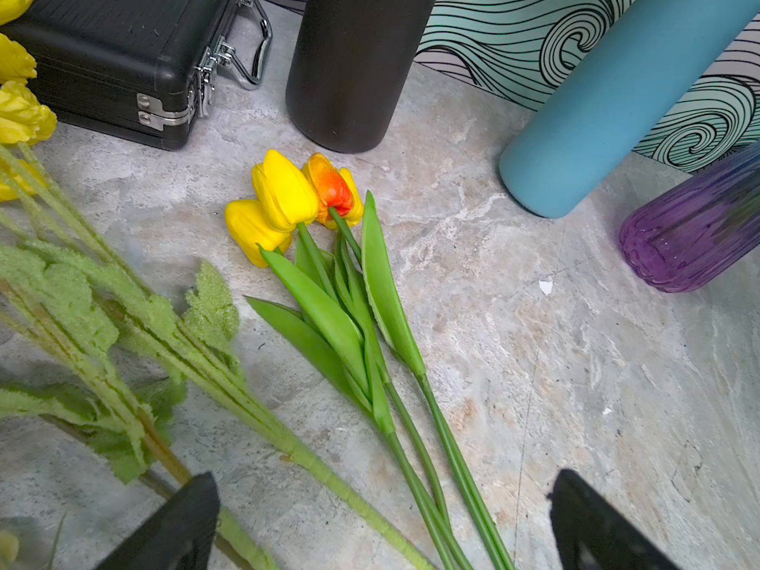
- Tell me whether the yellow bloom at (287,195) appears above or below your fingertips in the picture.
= Above
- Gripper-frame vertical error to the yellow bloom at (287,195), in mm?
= up: 28
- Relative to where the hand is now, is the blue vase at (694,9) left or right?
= right
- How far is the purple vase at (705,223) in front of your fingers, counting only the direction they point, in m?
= 0.298
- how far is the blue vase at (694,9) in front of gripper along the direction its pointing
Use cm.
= 25.8
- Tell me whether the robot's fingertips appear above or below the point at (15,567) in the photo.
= Above
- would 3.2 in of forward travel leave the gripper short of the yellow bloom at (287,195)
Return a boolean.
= True
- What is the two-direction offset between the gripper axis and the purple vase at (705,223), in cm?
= right: 33.2, then down: 3.8
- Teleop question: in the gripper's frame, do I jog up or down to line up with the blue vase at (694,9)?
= up
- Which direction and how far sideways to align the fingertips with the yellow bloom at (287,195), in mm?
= left: 58
